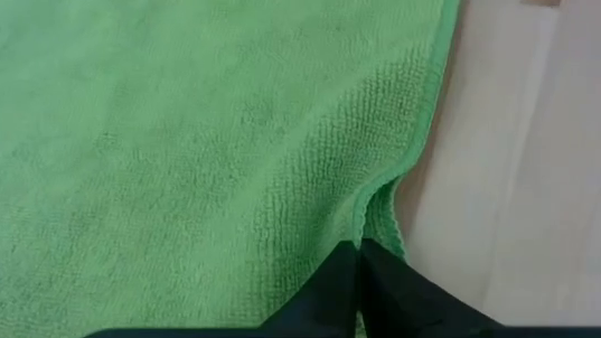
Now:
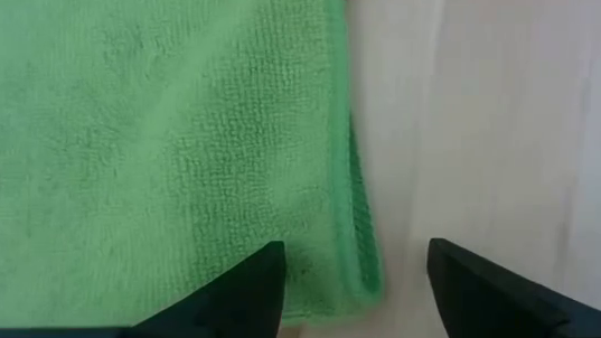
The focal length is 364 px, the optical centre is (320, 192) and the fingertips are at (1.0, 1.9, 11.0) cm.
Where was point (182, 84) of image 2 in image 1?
[293, 146]
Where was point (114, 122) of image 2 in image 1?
[236, 173]
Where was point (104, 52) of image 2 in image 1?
[242, 117]
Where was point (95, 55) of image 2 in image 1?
[234, 119]
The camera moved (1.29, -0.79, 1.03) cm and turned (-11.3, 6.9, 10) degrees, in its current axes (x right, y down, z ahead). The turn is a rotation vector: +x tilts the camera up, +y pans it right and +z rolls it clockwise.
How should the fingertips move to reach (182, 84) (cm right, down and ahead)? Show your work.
In image 1: (293, 146)
Lens distortion: small
Without the rotation = (293, 146) rotated by (11.3, -6.9, -10) degrees = (231, 79)
Shift in x = 231 - 182 = 49 px
Pixels from centre = 231 - 320 = -89 px
Depth = (focal length · move right - pixels from centre · move ahead) / shift = (364 · 1.29 - (-89) · 1.03) / 49 = (469.56 - (-91.67)) / 49 = 561.23 / 49 = 11.5 cm
Right of the camera = (x - centre x) · depth / focal length = (182 - 320) · 11.5 / 364 = -4.4 cm
Down from the camera = (y - centre y) · depth / focal length = (84 - 192) · 11.5 / 364 = -3.4 cm
From the fingertips = (right, down, depth) - fingertips = (-4.4, -3.4, 11.5) - (1.0, 1.9, 11.0) = (-5.4, -5.3, 0.5) cm
Between the fingers? no
